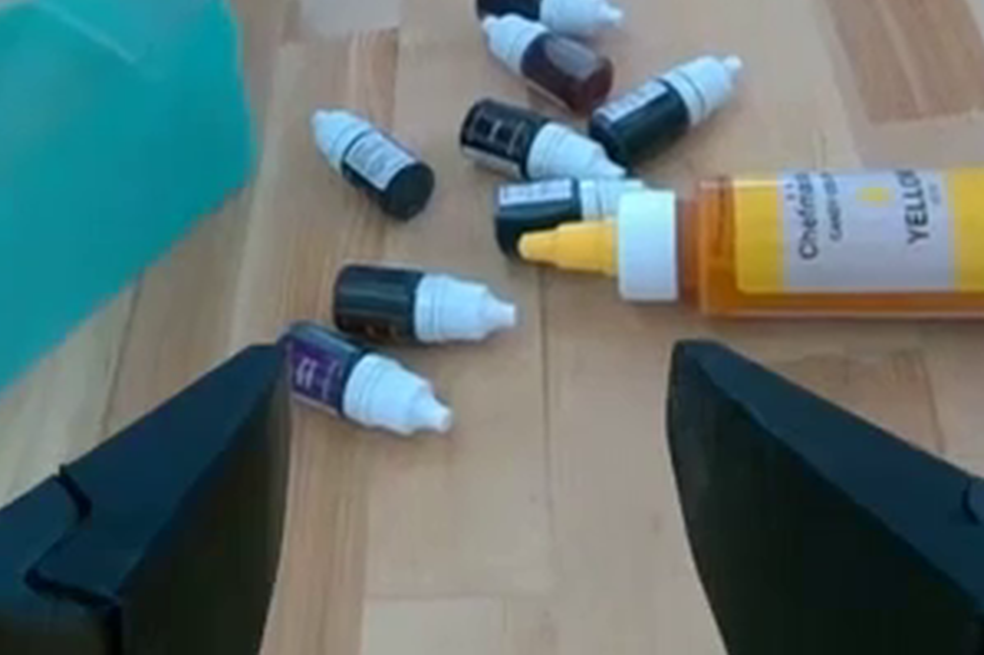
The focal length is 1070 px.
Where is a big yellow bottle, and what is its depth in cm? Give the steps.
Pixel: (801, 245)
Edges: (789, 176), (789, 314)
Size in pixels = 314 - 176 = 138 px
Real size: about 3.3 cm
Depth = focal length * real size / size in pixels = 1070 * 3.3 / 138 = 25.6 cm
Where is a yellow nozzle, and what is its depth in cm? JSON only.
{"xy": [574, 248], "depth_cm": 27.3}
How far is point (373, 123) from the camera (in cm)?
34.5
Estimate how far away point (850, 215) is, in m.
0.242
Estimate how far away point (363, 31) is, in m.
0.377
